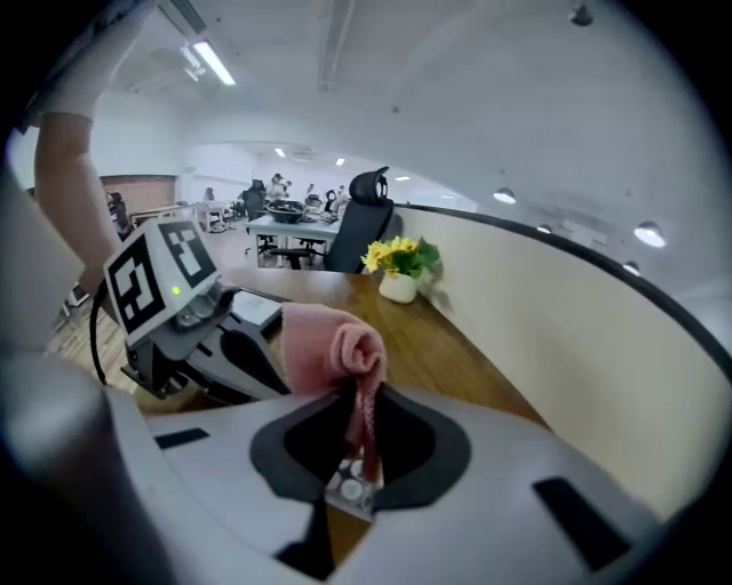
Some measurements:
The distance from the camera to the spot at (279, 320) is 30.5 cm.
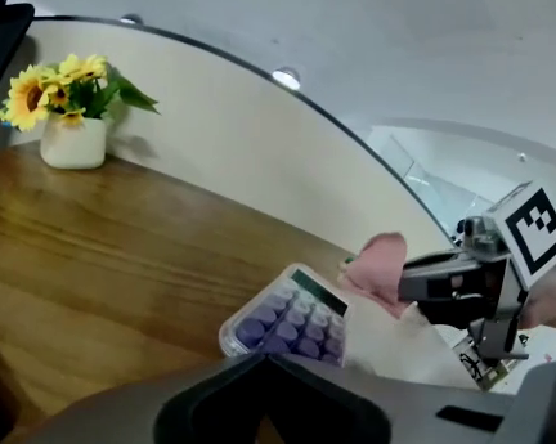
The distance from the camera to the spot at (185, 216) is 26.0 cm.
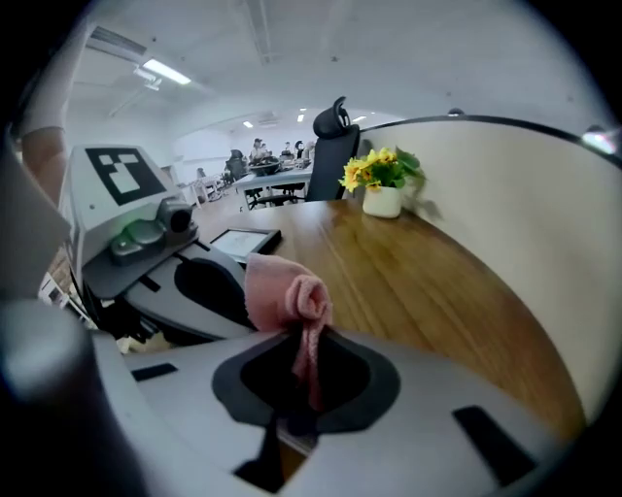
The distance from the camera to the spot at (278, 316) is 10.4 cm.
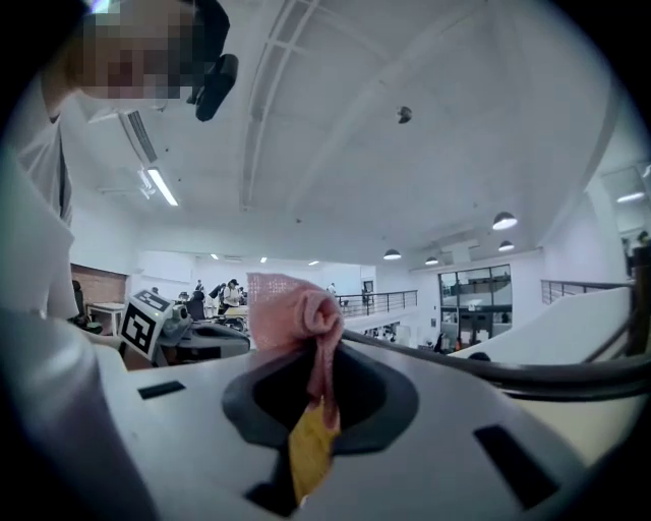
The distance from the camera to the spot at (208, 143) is 171.5 cm.
